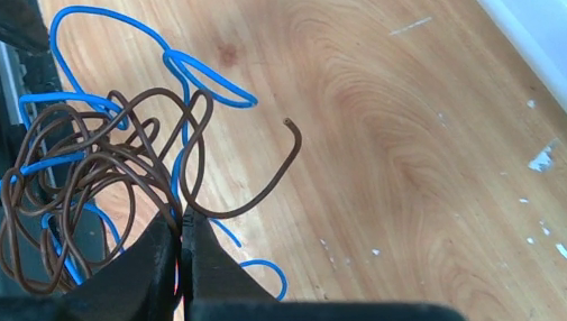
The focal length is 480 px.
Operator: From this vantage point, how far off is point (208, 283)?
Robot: 8.5 centimeters
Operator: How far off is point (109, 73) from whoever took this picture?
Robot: 31.4 centimeters
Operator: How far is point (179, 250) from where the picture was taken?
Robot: 10.8 centimeters
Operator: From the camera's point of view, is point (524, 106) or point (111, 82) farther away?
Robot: point (111, 82)
